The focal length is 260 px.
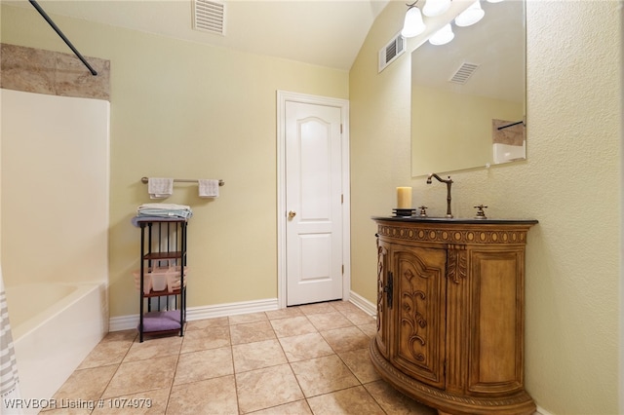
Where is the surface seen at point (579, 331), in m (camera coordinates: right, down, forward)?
(1.08, 0.50, 1.03)

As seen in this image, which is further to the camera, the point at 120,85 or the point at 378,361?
the point at 120,85

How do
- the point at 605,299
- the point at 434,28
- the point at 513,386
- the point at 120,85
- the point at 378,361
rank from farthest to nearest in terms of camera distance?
the point at 120,85 → the point at 434,28 → the point at 378,361 → the point at 513,386 → the point at 605,299

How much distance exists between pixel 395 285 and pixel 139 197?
2110 millimetres

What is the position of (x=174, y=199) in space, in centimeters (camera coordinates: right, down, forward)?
(-121, -7, 224)

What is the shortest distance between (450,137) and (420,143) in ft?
0.75

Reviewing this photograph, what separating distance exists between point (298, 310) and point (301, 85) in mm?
2273

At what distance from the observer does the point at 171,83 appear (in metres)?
2.24

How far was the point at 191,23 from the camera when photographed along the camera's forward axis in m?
2.16

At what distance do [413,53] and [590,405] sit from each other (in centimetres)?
214

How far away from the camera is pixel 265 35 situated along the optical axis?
2336 millimetres

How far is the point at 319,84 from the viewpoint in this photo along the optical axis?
2688 millimetres

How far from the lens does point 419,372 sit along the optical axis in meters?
1.24

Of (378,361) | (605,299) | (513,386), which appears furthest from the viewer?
(378,361)

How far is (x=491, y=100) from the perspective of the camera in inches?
55.9

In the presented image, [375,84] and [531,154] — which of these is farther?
[375,84]

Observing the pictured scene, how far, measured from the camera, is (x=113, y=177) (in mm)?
2092

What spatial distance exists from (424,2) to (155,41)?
2175mm

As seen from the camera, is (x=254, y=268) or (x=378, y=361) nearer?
(x=378, y=361)

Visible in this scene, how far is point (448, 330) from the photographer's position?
1.17m

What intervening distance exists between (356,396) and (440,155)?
1.54m

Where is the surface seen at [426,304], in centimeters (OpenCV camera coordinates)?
(56, 47, 124)

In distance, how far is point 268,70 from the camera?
2520mm
